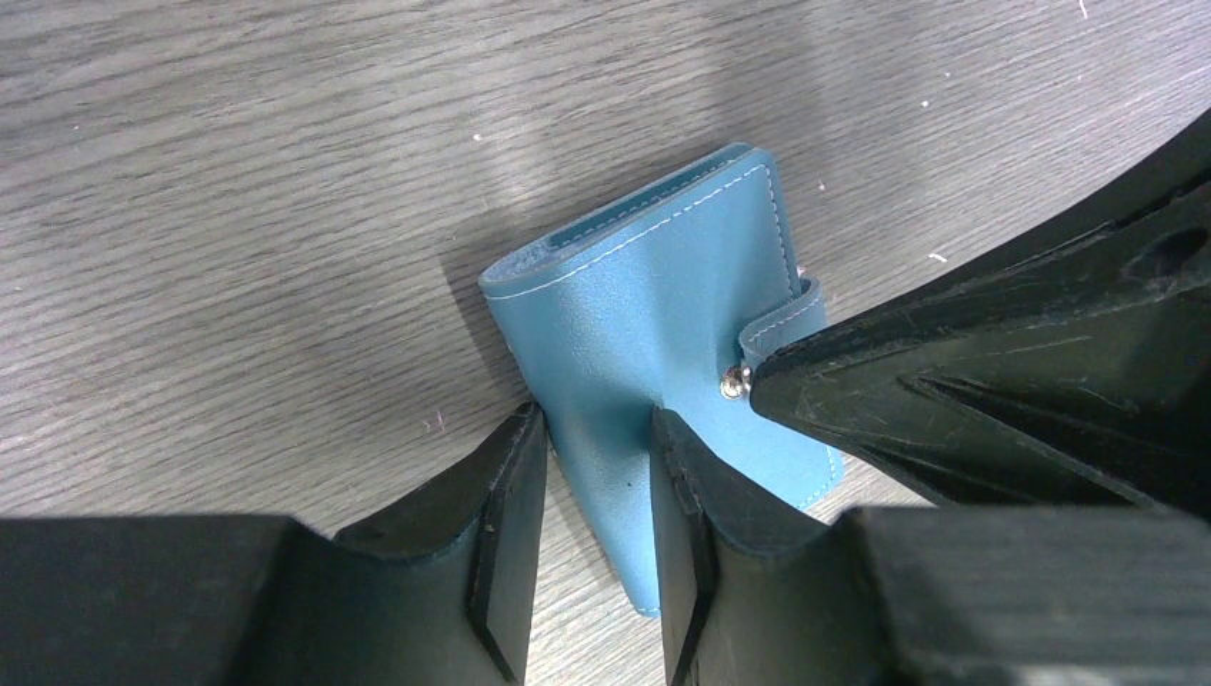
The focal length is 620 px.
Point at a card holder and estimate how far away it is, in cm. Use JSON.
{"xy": [653, 296], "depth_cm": 13.6}
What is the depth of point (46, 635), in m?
0.030
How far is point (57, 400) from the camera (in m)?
0.108
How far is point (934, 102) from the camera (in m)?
0.186
